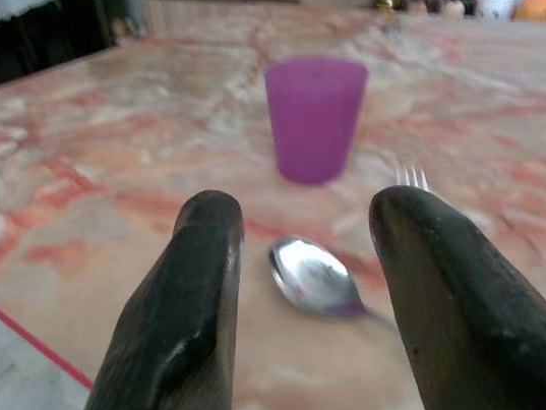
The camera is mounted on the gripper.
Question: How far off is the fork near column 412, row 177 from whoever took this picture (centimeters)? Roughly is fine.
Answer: Depth: 33 centimeters.

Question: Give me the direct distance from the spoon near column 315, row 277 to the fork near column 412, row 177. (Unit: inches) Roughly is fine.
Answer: I get 6 inches.

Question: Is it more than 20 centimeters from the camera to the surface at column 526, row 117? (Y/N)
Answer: Y

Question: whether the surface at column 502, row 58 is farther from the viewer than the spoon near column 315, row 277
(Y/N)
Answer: Y

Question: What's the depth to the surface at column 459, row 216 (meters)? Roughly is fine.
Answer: Roughly 0.08 meters from the viewpoint.

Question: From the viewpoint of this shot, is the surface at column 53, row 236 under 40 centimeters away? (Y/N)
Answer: Y

